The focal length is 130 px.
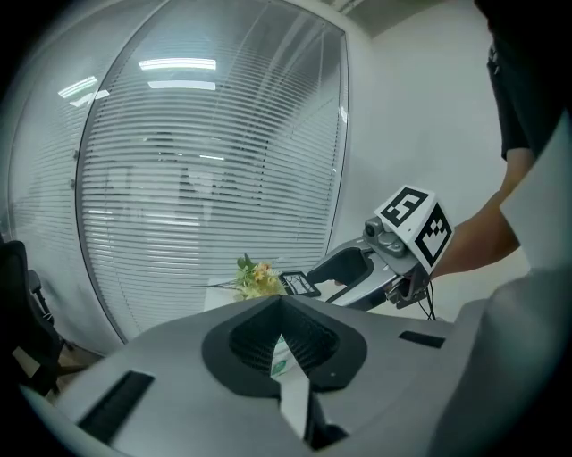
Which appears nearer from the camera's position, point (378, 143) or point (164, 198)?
point (164, 198)

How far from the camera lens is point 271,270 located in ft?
1.061

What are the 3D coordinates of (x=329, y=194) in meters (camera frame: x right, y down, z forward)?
(0.201, -0.158, 0.589)

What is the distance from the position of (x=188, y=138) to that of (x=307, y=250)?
632mm

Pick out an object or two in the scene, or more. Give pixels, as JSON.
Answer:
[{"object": "pack", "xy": [286, 360]}]

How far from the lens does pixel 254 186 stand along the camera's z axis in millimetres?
465

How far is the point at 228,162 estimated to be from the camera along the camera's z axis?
0.409m

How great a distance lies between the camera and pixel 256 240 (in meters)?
0.516

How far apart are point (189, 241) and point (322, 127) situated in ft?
2.311

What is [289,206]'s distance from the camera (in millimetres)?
536

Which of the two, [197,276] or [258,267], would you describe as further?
[197,276]

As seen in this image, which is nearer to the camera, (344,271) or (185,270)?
(344,271)

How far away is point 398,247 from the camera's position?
131 millimetres

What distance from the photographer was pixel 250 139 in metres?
0.415

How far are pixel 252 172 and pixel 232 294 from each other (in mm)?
413

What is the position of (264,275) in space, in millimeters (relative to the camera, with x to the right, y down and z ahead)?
(-52, 114, 315)

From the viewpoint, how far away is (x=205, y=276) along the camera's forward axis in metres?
0.464

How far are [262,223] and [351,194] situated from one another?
42.8 centimetres
